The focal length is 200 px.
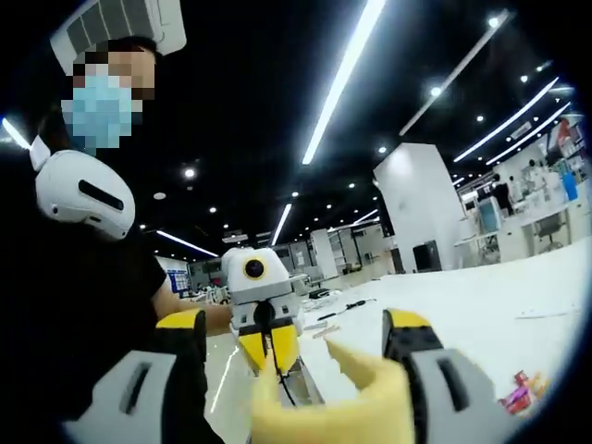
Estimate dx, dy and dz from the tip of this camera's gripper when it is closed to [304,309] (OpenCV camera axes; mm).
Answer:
(91, 585, 1269)

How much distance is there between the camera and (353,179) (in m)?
3.906

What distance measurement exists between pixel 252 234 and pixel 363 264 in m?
3.246

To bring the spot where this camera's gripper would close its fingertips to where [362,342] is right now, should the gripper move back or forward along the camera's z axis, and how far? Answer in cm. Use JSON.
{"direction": "forward", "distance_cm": 48.7}

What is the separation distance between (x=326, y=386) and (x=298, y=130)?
261.4 cm

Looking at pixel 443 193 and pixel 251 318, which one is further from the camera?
pixel 443 193

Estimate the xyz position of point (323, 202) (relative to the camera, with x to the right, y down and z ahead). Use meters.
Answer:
(0.764, -0.579, 4.597)

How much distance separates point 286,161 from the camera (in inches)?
115.87

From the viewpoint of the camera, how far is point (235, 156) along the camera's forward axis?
2578mm

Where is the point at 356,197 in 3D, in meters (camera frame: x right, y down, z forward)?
(1.658, -0.732, 4.718)

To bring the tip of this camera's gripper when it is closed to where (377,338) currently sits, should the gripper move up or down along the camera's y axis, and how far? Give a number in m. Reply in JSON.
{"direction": "down", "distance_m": 0.377}

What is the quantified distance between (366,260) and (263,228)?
304.0cm

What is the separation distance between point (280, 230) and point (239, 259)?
4.983m

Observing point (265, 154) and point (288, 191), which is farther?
point (288, 191)

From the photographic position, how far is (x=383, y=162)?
3244 mm

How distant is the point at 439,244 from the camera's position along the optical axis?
2252mm

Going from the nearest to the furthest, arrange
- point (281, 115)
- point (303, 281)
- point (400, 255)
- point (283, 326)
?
point (283, 326) < point (281, 115) < point (400, 255) < point (303, 281)

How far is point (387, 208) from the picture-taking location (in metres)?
3.396

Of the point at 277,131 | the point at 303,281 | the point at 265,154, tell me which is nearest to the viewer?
the point at 277,131

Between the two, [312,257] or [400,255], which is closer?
[400,255]

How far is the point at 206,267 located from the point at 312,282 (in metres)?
3.021

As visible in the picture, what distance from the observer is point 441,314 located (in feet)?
1.796

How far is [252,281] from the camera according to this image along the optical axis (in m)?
0.221

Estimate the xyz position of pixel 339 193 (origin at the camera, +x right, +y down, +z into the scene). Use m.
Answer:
(1.104, -0.753, 4.376)

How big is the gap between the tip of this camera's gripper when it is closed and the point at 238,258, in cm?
13.0

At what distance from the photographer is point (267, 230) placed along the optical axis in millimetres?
5255

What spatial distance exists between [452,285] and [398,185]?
8.691 feet
